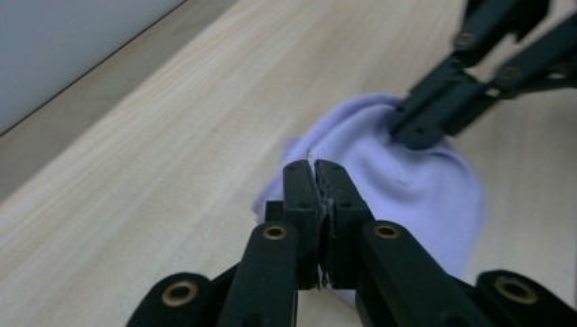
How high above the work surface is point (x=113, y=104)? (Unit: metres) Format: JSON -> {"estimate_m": 0.000}
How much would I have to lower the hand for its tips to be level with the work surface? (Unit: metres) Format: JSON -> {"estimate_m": 0.034}
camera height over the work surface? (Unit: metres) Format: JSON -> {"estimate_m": 0.134}
